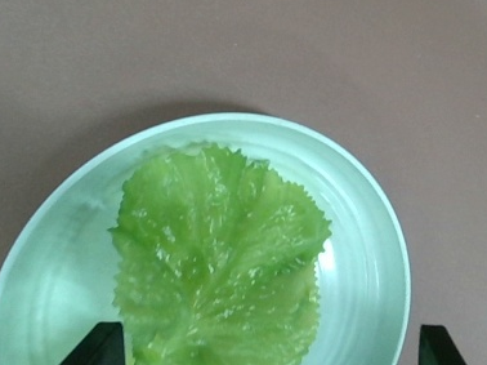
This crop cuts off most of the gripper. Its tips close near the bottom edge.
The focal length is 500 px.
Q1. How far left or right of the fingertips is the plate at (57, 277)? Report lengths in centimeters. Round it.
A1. left: 9 centimeters

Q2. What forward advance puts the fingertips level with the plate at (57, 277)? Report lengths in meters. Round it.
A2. 0.04 meters

